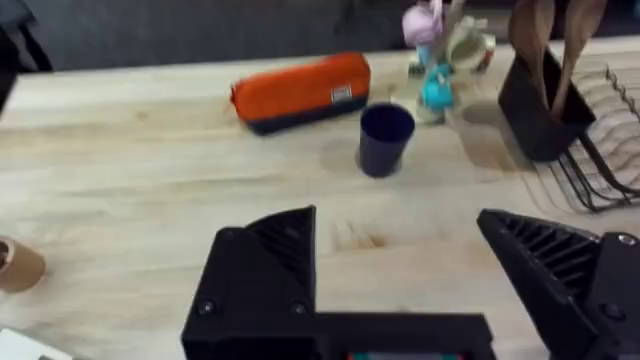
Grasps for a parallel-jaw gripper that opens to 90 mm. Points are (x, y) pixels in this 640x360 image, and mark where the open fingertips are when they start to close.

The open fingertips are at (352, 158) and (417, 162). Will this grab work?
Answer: No

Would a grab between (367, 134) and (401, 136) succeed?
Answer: No

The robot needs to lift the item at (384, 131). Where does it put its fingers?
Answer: [[353, 129], [415, 143]]

